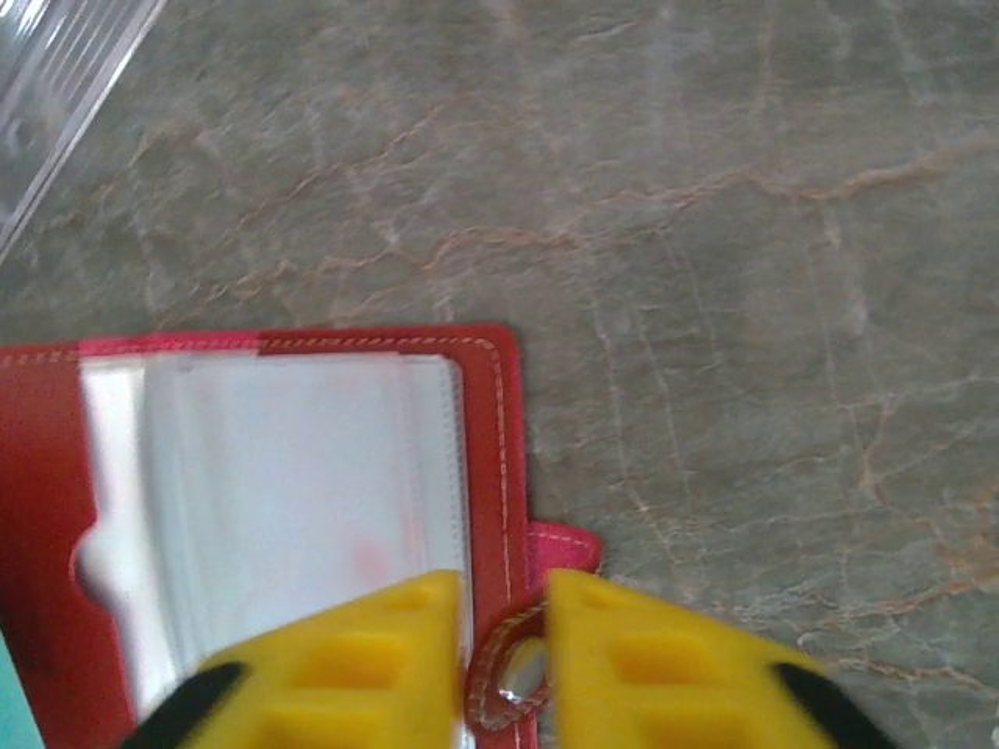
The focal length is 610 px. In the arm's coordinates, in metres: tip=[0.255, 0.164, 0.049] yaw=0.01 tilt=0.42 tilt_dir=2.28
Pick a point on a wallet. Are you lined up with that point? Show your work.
Wallet: pixel (209, 487)
Spot straight below the gripper: (553, 518)
Offset right in the image ≈ -0.073 m
Offset up in the image ≈ 0.004 m
Image right, in the arm's axes = (cos(yaw), sin(yaw)) = (cos(0.01), sin(0.01)) = (1.000, 0.010)
Image up, in the arm's axes = (-sin(yaw), cos(yaw)) = (-0.010, 1.000)
Move = offset right × image right + offset up × image up = -0.073 × (1.000, 0.010) + 0.004 × (-0.010, 1.000) = (-0.073, 0.003) m
Goal = tip + move = (0.255, 0.164) + (-0.073, 0.003) = (0.182, 0.167) m
Distance to move = √((-0.073)² + 0.003²) = 0.073 m
Lined up (within 0.02 m)? 0.073 ≥ 0.02, so no
